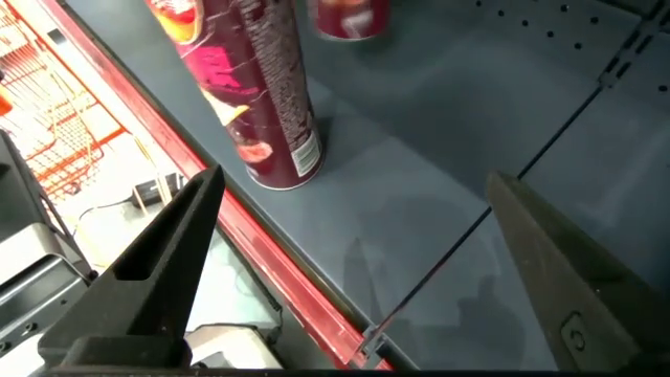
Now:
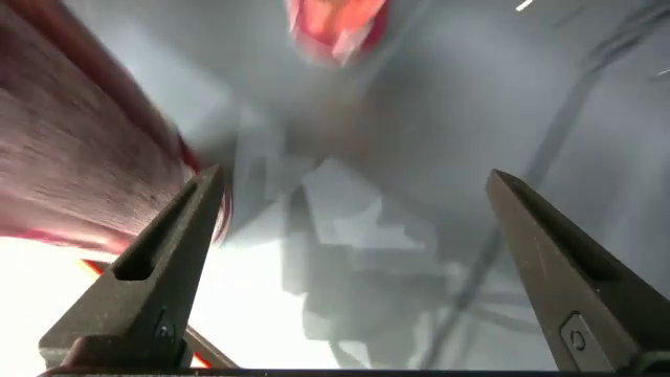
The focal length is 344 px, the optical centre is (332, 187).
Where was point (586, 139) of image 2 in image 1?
[602, 134]
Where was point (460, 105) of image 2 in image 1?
[492, 100]
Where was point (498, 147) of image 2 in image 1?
[521, 132]
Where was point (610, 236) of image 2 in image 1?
[616, 208]
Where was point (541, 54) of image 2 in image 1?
[568, 70]
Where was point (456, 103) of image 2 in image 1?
[489, 99]
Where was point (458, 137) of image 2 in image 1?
[487, 122]
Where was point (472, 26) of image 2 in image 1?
[510, 48]
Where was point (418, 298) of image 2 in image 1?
[437, 229]
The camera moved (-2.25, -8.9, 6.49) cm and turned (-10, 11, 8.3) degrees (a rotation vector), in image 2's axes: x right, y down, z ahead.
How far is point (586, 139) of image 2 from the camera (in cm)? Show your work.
In image 1: (602, 134)
Lens distortion: small
Corrected for the turn = (602, 134) rotated by (10, -11, -8.3) degrees = (505, 49)
Parallax in y = 49 - 139 = -90 px
Pixels from centre = 49 - 187 = -138 px
Depth = (focal length * move down - pixels from centre * move ahead) / parallax = (344 * (-8.9) - (-138) * 6.49) / (-90) = (-3061.6 - (-895.62)) / (-90) = -2165.98 / (-90) = 24.1 cm
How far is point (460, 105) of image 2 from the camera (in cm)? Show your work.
In image 1: (492, 100)
Lens distortion: small
Corrected for the turn = (492, 100) rotated by (10, -11, -8.3) degrees = (407, 23)
Parallax in y = 23 - 105 = -82 px
Pixels from centre = 23 - 187 = -164 px
Depth = (focal length * move down - pixels from centre * move ahead) / parallax = (344 * (-8.9) - (-164) * 6.49) / (-82) = (-3061.6 - (-1064.36)) / (-82) = -1997.24 / (-82) = 24.4 cm
